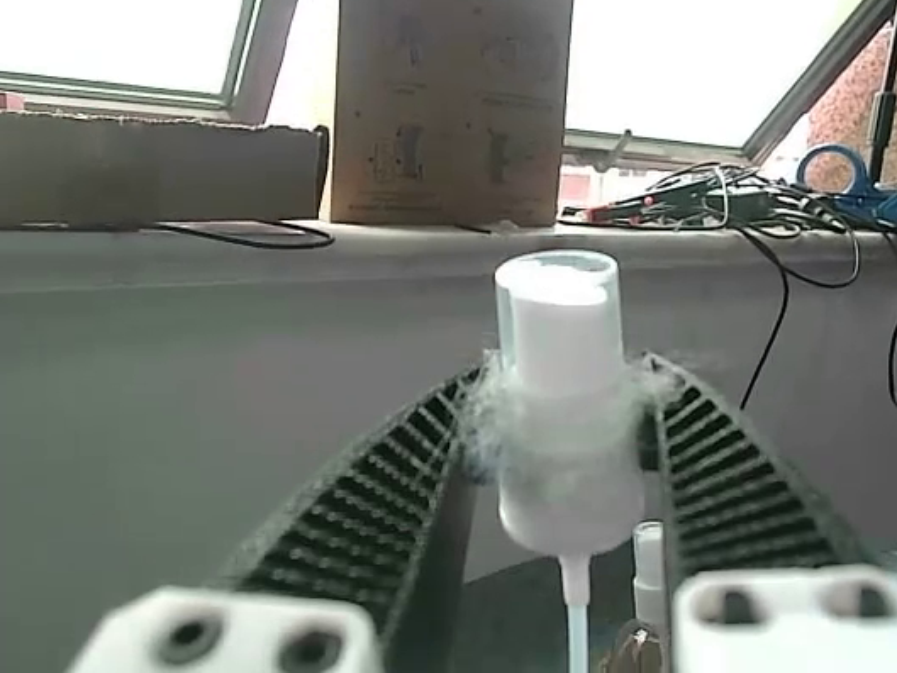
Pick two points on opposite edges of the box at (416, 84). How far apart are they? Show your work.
Actual size ~ 19.6 cm
Opposite edges: (318, 78), (565, 95)
Size in pixels = sqrt((565 - 318)**2 + (95 - 78)**2) = 248 px
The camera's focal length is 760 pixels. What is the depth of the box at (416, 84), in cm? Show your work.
Depth = focal length * actual size / size in pixels = 760 * 19.6 / 248 = 60.1 cm
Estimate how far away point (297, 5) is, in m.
0.898
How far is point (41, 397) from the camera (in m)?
0.389
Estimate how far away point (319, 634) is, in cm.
7.4
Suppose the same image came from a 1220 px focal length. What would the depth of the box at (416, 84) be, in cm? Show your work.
Depth = focal length * actual size / size in pixels = 1220 * 19.6 / 248 = 96.4 cm
